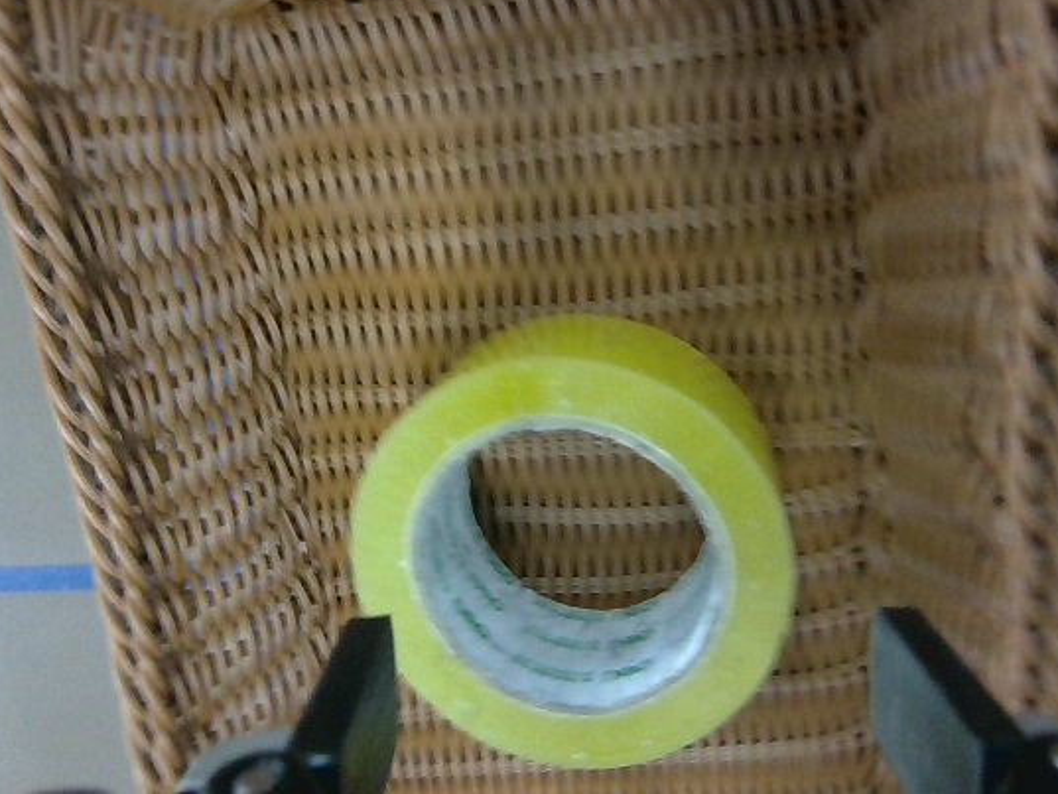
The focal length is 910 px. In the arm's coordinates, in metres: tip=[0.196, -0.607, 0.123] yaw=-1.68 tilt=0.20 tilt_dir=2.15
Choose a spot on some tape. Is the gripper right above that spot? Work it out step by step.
Tape: pixel (572, 686)
Going straight down, the gripper lands at: (656, 435)
Error right in the image ≈ -0.021 m
Error up in the image ≈ -0.059 m
Image right, in the arm's axes = (cos(yaw), sin(yaw)) = (cos(-1.68), sin(-1.68)) = (-0.109, -0.994)
Image up, in the arm's axes = (-sin(yaw), cos(yaw)) = (0.994, -0.109)
Move = error right * image right + error up * image up = -0.021 * (-0.109, -0.994) + (-0.059) * (0.994, -0.109) = (-0.056, 0.027) m
Target = tip + move = (0.196, -0.607) + (-0.056, 0.027) = (0.140, -0.580) m
Length of the move = sqrt((-0.056)^2 + 0.027^2) = 0.062 m
Lined up (within 0.02 m)? 0.062 >= 0.02, so no
